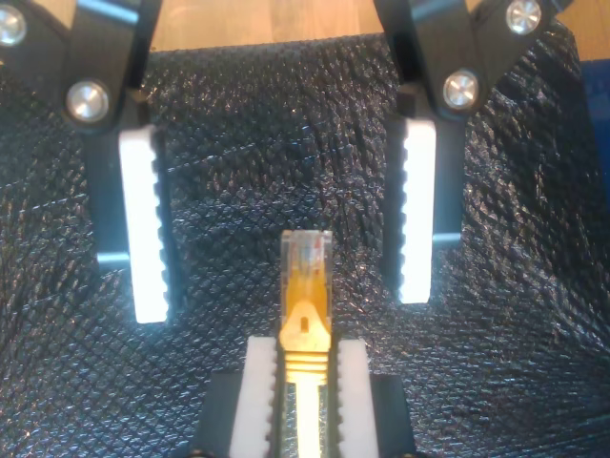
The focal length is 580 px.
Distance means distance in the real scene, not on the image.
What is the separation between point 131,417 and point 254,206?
17.4 centimetres

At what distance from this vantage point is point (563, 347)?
1.425 ft

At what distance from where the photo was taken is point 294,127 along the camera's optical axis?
0.450 meters

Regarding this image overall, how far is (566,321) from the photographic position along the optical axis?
1.437 feet

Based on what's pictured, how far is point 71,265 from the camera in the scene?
428 mm

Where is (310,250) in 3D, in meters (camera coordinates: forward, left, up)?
(0.133, 0.000, -0.005)

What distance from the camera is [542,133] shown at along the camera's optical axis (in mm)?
462

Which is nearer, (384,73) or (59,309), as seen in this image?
(59,309)

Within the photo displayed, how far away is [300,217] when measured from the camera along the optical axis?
1.447 ft

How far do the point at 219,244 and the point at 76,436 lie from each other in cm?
16.7

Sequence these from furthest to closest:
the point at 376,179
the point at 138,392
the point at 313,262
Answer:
1. the point at 376,179
2. the point at 138,392
3. the point at 313,262

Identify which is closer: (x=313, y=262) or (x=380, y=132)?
(x=313, y=262)

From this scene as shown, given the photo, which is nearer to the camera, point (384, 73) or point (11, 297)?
point (11, 297)

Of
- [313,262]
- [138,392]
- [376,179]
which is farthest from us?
[376,179]

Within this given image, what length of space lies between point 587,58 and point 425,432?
1.182 ft

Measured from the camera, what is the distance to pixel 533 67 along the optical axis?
1.548 ft

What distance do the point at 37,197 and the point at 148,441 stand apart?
0.639ft

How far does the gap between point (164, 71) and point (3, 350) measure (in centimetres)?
23.7

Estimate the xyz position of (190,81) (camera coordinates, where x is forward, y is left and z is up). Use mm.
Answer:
(453, 95, 113)

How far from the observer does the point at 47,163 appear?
43.7 centimetres

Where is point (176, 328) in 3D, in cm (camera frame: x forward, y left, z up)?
(42.5, 9.9, -7.4)

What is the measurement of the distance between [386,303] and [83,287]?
223mm

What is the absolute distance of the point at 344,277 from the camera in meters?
0.437
